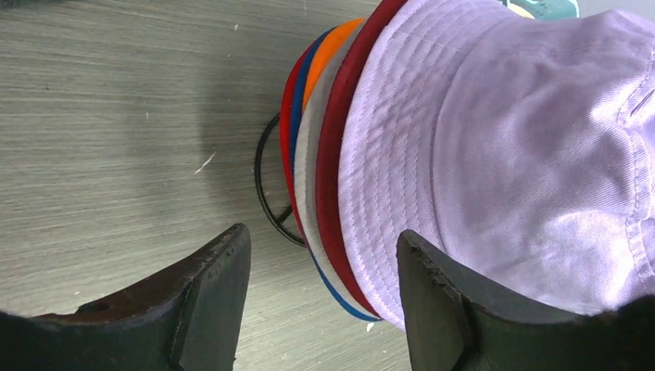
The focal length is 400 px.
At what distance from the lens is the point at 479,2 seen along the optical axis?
233 mm

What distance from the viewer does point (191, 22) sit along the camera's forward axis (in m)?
0.321

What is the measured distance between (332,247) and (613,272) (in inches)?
5.15

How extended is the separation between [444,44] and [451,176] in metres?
0.073

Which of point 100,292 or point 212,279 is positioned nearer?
point 212,279

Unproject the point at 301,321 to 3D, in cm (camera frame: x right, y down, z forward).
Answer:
(-2.4, 12.6, 36.9)

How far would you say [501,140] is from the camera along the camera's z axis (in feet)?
0.557

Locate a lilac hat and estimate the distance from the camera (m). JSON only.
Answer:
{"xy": [528, 148], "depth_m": 0.163}

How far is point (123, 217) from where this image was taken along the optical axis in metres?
0.283

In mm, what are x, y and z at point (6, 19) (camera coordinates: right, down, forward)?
(-201, -103, 248)

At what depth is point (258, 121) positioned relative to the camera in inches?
13.95

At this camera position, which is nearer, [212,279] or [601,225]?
[212,279]

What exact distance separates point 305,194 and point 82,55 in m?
0.188

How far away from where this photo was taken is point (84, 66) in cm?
27.3

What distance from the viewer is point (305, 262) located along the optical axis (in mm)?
376

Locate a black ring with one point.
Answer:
(269,182)

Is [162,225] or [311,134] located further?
[162,225]

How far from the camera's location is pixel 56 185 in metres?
0.260

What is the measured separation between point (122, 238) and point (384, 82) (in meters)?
0.211
